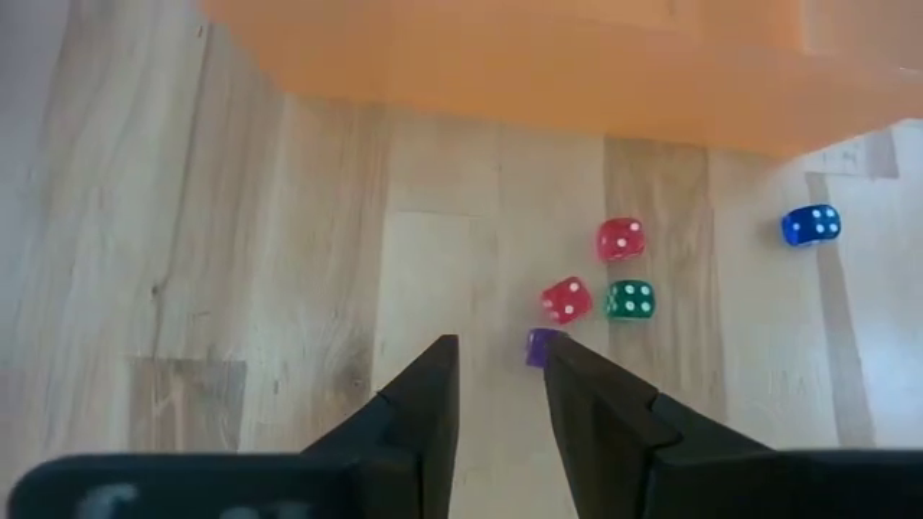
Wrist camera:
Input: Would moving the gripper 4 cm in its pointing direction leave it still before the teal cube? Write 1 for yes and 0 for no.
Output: 1
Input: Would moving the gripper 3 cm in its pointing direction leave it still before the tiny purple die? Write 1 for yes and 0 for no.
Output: 1
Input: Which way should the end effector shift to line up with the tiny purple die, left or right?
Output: right
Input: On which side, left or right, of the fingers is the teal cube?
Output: right
